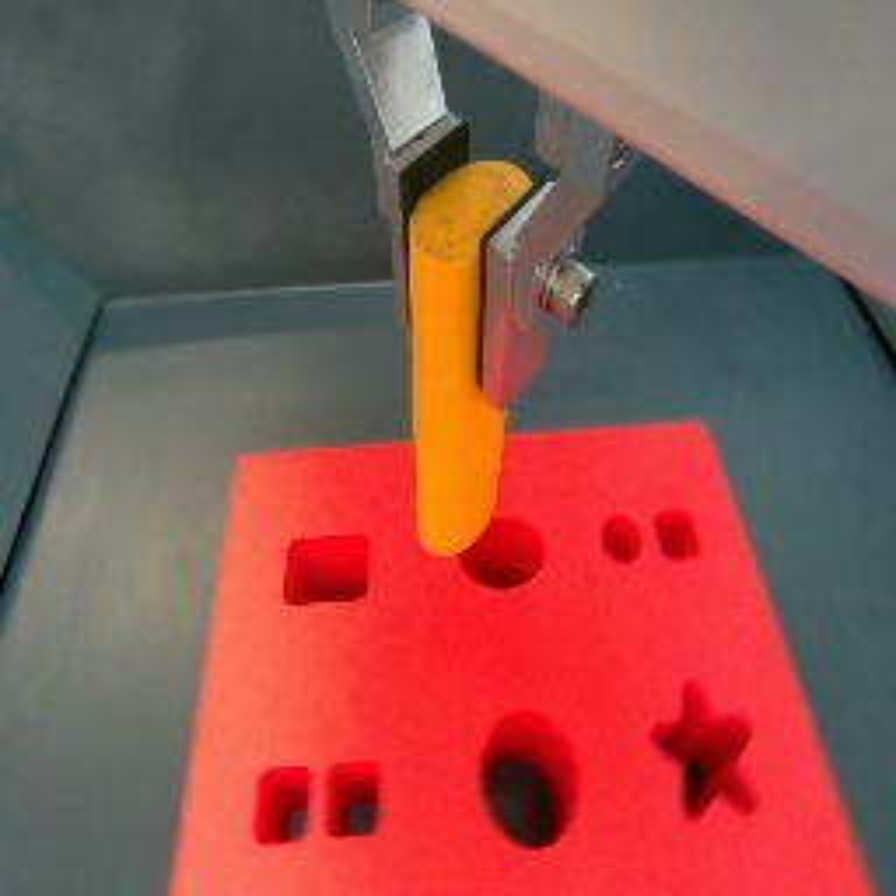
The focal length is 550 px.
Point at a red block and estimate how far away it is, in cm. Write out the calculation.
Position in the image: (603, 691)
Edge pixels: (208, 659), (785, 659)
Size in the image = 785 − 208 = 577 px
Physical size ≈ 22.8 cm
Depth = focal length × physical size / size in the image = 550 × 22.8 / 577 = 21.7 cm
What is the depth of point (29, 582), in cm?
28.2
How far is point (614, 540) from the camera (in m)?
0.252
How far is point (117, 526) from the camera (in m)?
0.298
